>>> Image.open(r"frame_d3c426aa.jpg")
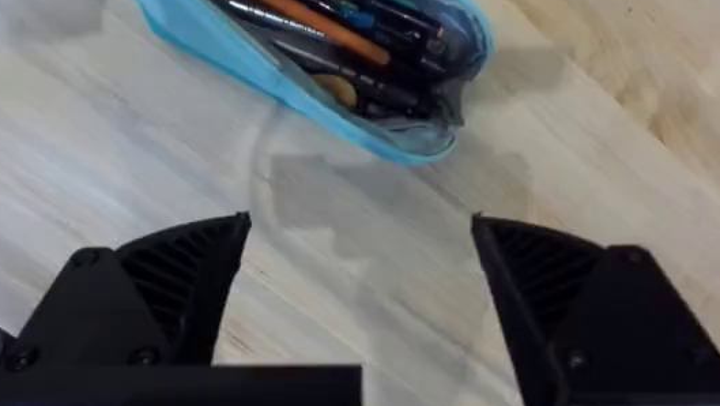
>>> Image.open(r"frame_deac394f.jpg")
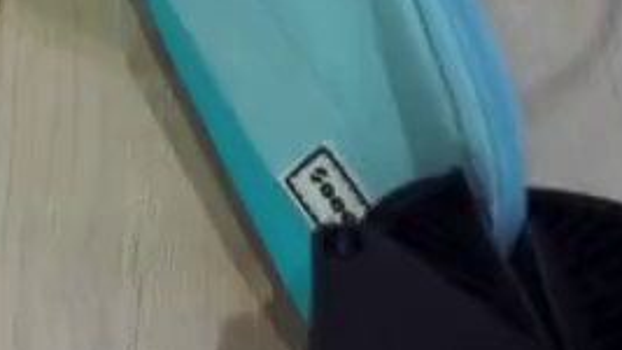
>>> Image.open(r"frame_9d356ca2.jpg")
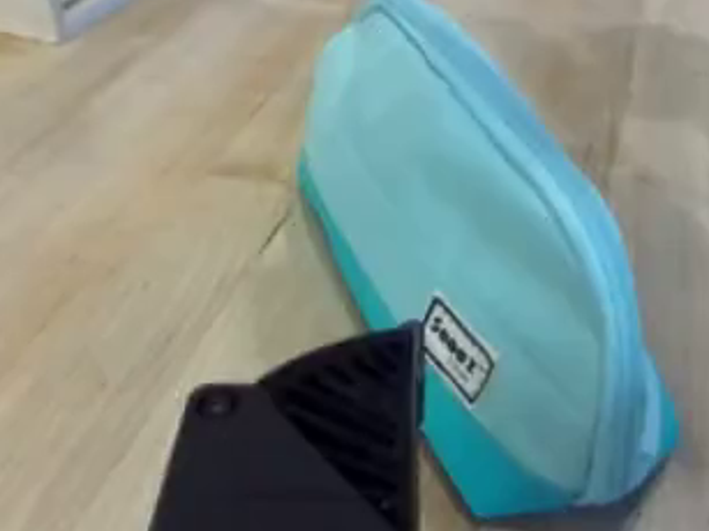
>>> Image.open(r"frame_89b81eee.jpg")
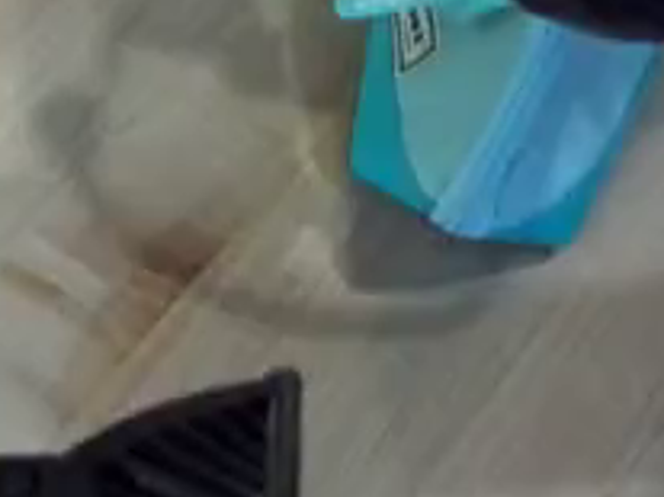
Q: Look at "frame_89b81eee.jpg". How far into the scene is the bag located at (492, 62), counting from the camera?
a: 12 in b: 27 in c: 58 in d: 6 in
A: a
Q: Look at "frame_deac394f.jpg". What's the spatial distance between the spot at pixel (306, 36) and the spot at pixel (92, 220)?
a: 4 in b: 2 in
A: a
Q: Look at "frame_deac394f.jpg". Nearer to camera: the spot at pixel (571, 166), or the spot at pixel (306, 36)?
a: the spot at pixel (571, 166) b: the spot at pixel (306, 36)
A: b
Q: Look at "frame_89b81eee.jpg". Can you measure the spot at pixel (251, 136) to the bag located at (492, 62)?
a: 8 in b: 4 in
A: b
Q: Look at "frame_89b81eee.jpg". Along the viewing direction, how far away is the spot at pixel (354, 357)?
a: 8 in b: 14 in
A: b
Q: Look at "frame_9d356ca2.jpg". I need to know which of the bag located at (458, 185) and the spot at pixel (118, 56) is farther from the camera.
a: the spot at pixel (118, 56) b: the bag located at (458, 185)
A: a
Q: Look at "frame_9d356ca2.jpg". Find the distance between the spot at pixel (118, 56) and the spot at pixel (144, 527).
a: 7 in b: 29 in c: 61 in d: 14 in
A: d
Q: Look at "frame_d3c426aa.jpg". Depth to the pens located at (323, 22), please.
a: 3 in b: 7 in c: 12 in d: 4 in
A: c
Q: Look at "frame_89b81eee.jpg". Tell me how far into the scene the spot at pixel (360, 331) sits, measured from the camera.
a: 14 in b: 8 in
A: a
